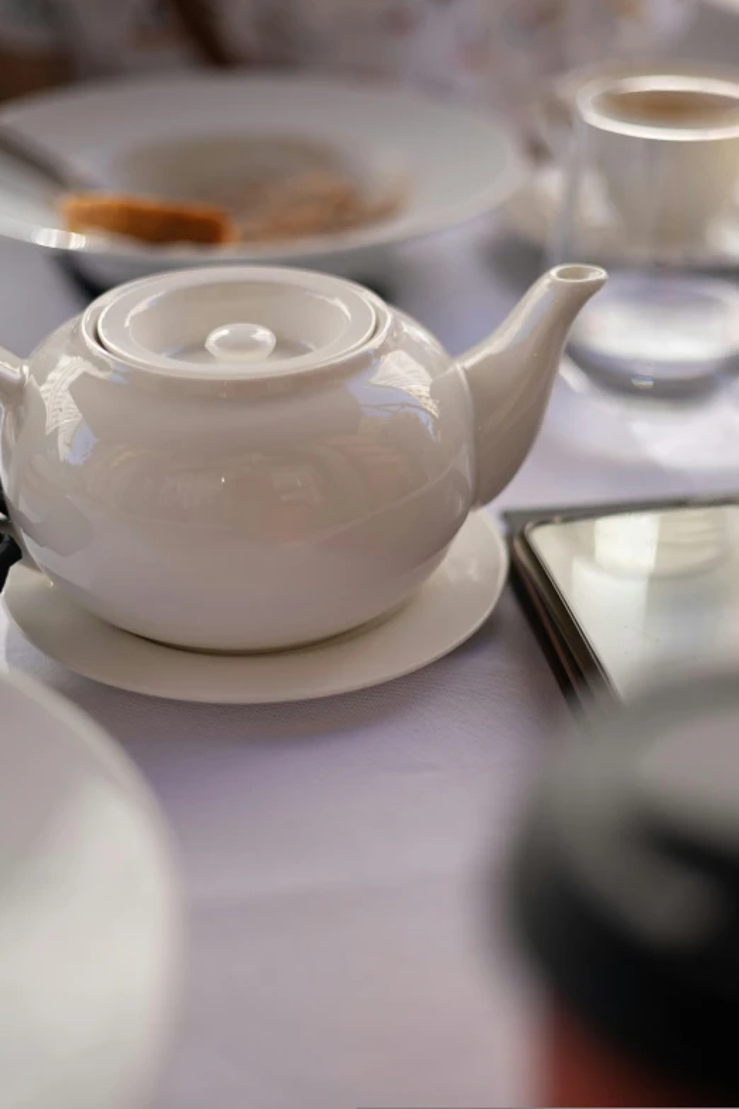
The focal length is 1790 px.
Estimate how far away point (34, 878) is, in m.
0.385
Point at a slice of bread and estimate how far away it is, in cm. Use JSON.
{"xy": [147, 218], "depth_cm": 74.3}
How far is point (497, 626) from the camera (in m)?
0.550
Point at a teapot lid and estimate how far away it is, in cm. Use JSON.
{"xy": [235, 320], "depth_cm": 53.9}
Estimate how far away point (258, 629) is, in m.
0.504
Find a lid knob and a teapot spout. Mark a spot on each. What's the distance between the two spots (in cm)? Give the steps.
Lid knob: at (241, 343), depth ≈ 51.0 cm
Teapot spout: at (523, 373), depth ≈ 54.4 cm
Gap in the image plane ≈ 8.3 cm
Depth gap = 54.4 - 51.0 = 3.4 cm
Distance = sqrt(gap in the image plane^2 + depth gap^2) = sqrt(8.3^2 + 3.4^2) = 9.0 cm
